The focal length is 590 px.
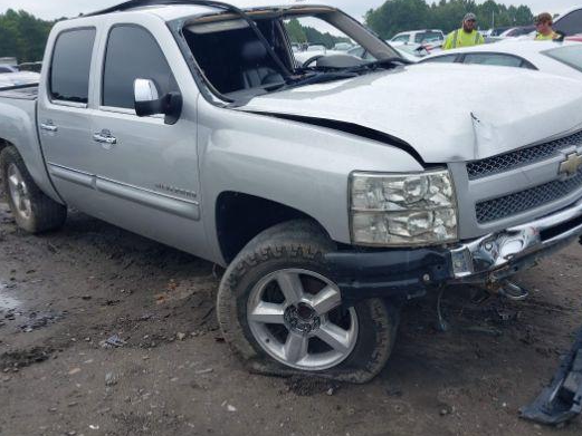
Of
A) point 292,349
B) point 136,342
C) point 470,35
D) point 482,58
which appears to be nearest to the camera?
point 292,349

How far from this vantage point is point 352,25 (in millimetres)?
4772

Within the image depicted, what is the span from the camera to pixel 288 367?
315 cm

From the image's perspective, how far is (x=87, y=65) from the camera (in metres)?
4.30

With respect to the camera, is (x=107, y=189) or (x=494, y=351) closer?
(x=494, y=351)

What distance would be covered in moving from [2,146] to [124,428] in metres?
4.13

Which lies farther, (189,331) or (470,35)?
(470,35)

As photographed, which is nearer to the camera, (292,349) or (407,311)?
(292,349)

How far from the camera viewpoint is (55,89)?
4.68 metres

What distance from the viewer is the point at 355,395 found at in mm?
3011

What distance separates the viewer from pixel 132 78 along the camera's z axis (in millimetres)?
3838

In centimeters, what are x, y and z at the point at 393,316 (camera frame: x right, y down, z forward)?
(49, 47, 285)

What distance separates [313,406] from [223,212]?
3.72 feet

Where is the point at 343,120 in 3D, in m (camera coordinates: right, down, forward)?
(0.24, -0.44, 2.67)

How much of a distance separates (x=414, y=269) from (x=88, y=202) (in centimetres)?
292

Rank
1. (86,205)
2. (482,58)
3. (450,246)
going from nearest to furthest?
(450,246), (86,205), (482,58)

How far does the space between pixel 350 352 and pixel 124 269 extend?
261 cm

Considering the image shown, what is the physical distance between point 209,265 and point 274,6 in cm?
206

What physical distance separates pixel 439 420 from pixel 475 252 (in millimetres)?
857

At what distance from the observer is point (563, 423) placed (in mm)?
2676

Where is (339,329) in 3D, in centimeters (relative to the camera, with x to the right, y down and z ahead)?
(24, 56, 300)

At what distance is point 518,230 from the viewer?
2.59 meters

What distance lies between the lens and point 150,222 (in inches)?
153
